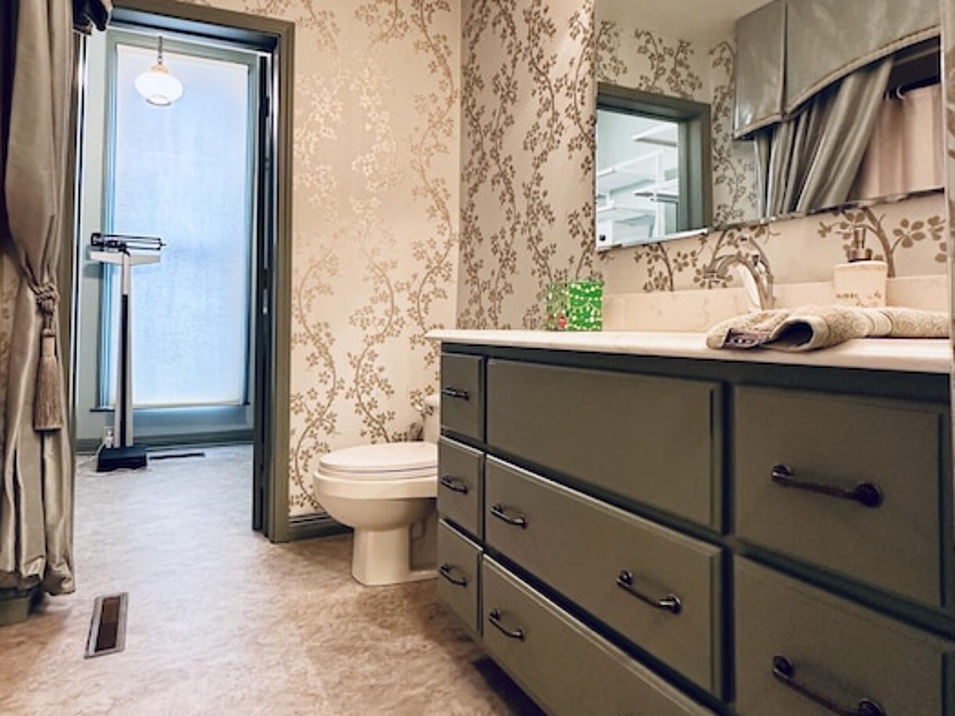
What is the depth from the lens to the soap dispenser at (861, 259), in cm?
120.3
